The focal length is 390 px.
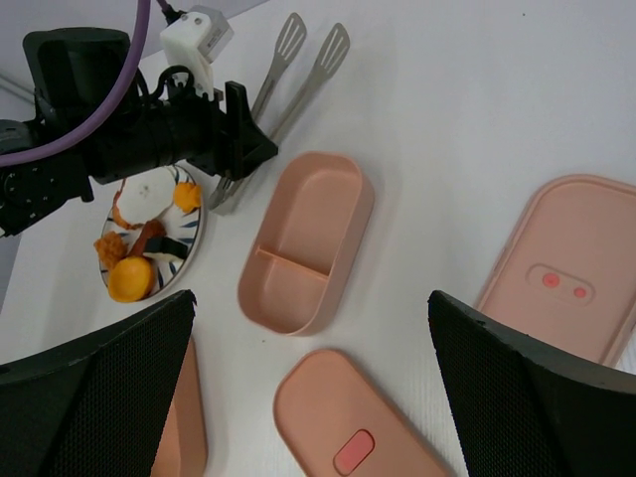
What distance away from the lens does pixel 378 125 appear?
0.431 meters

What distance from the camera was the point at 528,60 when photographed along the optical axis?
371 millimetres

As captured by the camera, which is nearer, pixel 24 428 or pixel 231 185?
pixel 24 428

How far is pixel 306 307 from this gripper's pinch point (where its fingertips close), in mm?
261

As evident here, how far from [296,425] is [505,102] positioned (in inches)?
14.53

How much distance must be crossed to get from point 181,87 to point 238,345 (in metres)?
0.275

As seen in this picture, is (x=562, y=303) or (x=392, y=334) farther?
(x=392, y=334)

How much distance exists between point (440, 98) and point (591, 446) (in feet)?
1.299

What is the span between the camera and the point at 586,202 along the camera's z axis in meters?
0.312

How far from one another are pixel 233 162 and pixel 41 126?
0.166 meters

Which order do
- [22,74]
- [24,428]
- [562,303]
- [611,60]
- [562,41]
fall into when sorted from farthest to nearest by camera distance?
[22,74]
[562,41]
[611,60]
[562,303]
[24,428]

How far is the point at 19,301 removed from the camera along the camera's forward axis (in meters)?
0.686

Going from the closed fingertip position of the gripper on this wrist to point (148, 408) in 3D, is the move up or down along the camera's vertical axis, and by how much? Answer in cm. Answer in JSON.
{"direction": "down", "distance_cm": 2.7}

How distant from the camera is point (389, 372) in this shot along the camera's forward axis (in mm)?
353

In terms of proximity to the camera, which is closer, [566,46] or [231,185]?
[566,46]

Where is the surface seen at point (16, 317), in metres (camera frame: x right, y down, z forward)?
(-0.529, 0.133, 0.675)

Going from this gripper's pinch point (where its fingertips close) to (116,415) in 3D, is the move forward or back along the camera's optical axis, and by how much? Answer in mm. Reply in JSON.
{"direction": "back", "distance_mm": 58}

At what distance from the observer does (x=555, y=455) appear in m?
0.071

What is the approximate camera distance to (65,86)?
0.283 metres

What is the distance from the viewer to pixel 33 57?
269 mm

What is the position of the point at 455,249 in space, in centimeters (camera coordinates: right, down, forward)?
(12.6, 0.7, 35.4)

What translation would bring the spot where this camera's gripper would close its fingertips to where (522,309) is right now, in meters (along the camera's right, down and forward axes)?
(0.169, 0.035, 0.164)

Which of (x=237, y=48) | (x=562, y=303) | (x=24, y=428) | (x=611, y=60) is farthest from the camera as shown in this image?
(x=237, y=48)

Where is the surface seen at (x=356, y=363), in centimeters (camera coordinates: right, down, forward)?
(3.6, 11.5, 36.9)

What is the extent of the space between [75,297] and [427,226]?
0.553m

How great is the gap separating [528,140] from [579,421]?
13.53 inches

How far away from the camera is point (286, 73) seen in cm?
52.2
